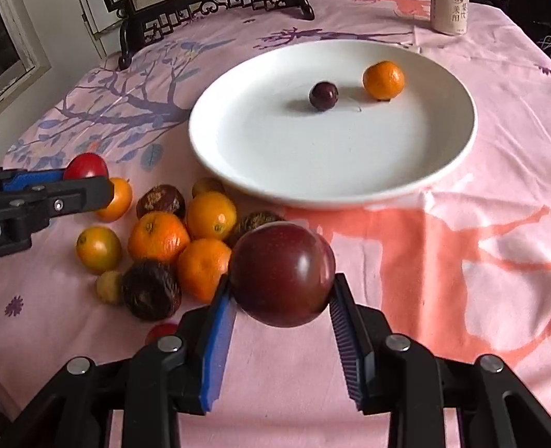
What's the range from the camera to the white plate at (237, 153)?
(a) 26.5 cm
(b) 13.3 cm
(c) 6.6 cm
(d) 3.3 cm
(a)
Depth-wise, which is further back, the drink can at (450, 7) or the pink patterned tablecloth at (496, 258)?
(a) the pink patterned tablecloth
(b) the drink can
(b)
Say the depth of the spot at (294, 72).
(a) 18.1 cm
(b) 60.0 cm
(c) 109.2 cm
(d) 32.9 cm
(d)
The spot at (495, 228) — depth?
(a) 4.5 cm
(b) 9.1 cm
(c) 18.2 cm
(c)
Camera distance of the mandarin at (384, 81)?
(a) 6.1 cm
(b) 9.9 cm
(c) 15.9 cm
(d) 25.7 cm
(d)
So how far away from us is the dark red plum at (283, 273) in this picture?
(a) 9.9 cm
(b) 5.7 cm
(a)
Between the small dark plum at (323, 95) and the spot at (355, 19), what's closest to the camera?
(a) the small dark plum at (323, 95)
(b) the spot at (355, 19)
(a)
